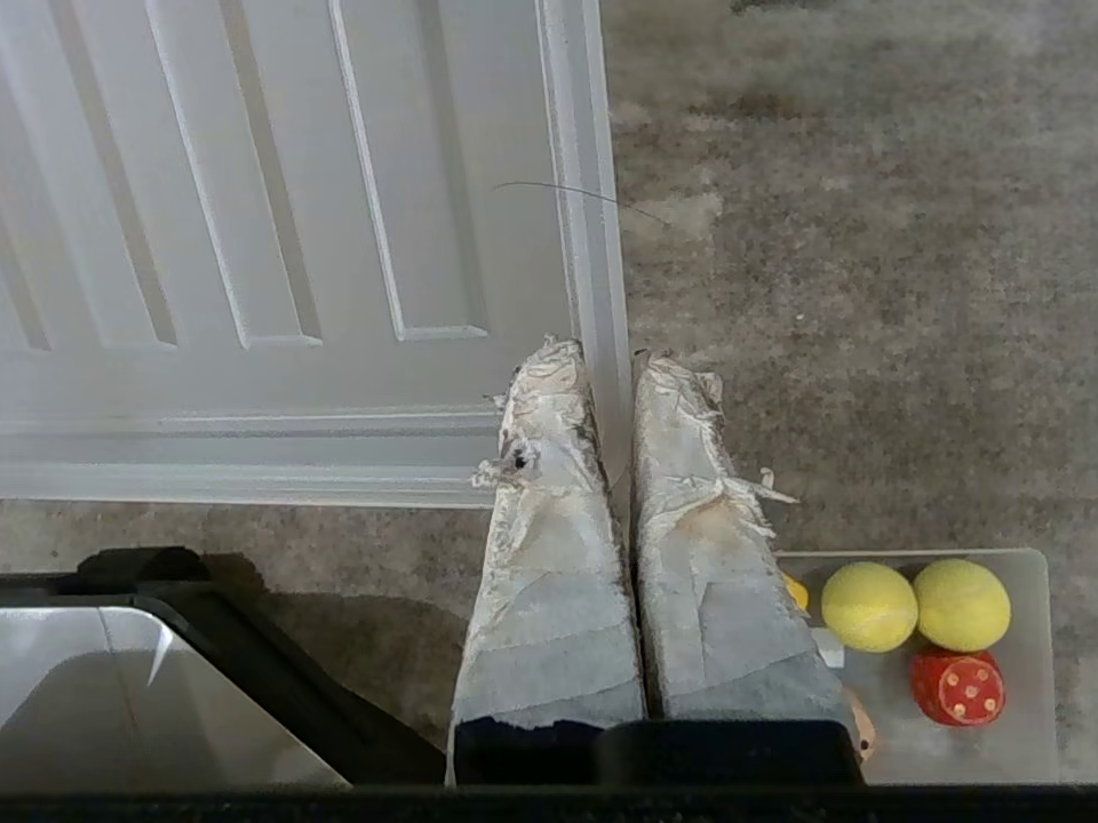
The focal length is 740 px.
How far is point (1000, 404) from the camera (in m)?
0.598
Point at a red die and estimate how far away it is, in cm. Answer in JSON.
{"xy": [956, 678], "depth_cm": 53.7}
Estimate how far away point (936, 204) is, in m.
0.611
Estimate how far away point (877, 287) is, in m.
0.609
